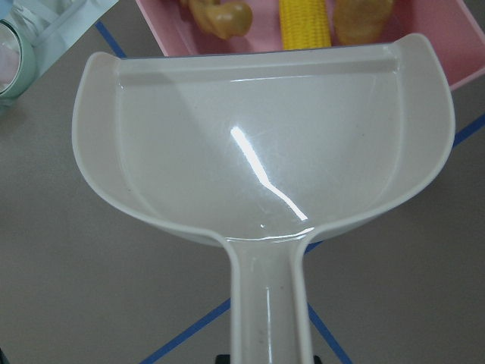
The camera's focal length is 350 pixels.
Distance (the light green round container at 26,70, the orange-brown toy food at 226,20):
34.2 centimeters.
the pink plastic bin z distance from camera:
30.6 centimeters.
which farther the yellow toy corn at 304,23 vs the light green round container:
The light green round container.
